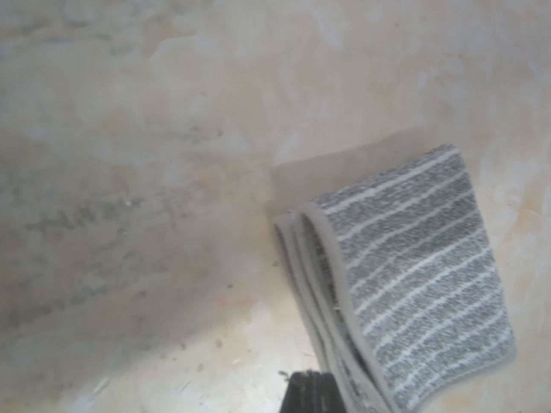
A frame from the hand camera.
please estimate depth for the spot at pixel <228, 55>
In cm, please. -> 14.5cm
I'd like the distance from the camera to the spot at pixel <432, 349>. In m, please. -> 0.143m
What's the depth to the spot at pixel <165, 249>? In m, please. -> 0.132m
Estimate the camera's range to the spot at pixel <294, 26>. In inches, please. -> 6.2in
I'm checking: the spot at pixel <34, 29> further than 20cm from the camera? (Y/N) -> N
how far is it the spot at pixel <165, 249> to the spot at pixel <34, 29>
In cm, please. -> 9.5cm
